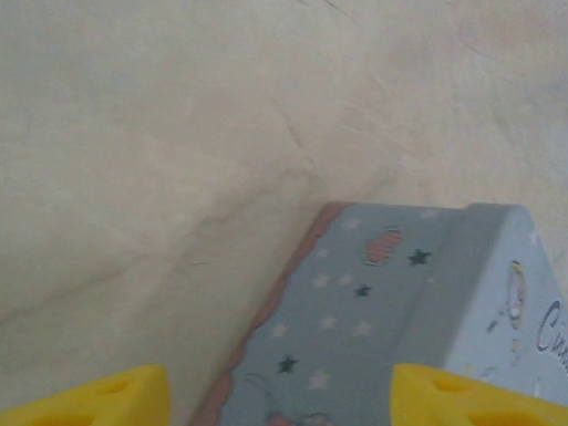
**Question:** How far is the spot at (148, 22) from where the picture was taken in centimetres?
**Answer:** 12.8 cm

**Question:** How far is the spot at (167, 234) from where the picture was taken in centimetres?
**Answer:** 13.6 cm

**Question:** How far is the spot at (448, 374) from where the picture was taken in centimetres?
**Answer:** 8.2 cm

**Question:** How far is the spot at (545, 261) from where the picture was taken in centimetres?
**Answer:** 14.7 cm

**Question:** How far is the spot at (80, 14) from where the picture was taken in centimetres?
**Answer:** 11.6 cm

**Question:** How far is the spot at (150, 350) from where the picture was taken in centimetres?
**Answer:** 13.4 cm

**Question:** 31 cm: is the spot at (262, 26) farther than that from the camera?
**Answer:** no

